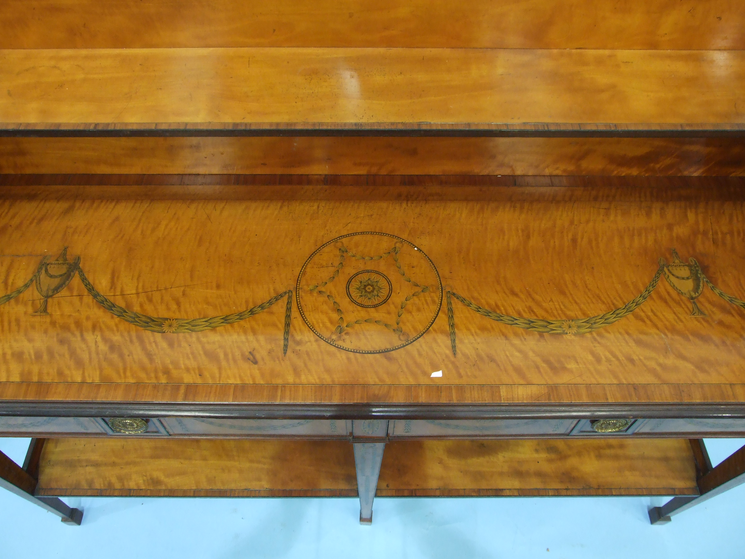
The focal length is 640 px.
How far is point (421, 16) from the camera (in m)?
0.928
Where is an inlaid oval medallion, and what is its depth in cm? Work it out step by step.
Pixel: (369, 292)
Opposite edges: (296, 291), (442, 294)
Span in pixels = sqrt((442 - 296)**2 + (294 - 291)**2) = 146 px
Physical span ~ 22.5 cm
Distance = focal length * physical span / span in pixels = 640 * 22.5 / 146 = 98.6 cm
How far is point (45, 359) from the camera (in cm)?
91.5
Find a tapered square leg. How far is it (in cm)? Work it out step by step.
Pixel: (367, 475)
Opposite edges: (365, 523), (370, 443)
Span in pixels = sqrt((370 - 365)**2 + (523 - 443)**2) = 80 px
Physical span ~ 13.7 cm
Distance = focal length * physical span / span in pixels = 640 * 13.7 / 80 = 109.6 cm
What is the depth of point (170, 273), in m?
0.996
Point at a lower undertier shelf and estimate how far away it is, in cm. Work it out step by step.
Pixel: (340, 469)
Opposite edges: (40, 469), (693, 469)
Span in pixels = 693 - 40 = 653 px
Physical span ~ 130.1 cm
Distance = focal length * physical span / span in pixels = 640 * 130.1 / 653 = 127.5 cm
